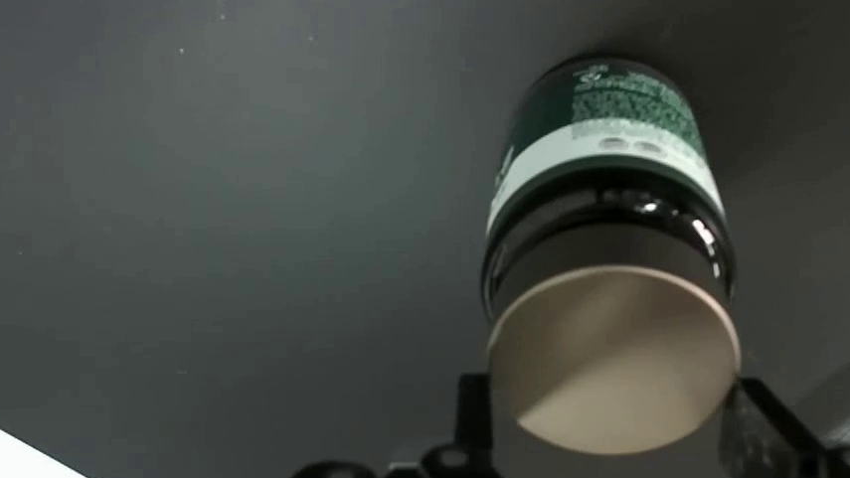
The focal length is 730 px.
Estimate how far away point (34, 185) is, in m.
0.286
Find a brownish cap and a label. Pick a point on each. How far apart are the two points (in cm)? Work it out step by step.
Brownish cap: at (617, 364), depth ≈ 15.8 cm
Label: at (631, 104), depth ≈ 19.6 cm
Gap in the image plane ≈ 6.9 cm
Depth gap = 19.6 − 15.8 = 3.8 cm
Total distance = √(gap in the image plane² + depth gap²) = √(6.9² + 3.8²) = 7.9 cm
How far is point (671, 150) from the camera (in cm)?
17.9
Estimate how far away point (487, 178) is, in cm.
26.2
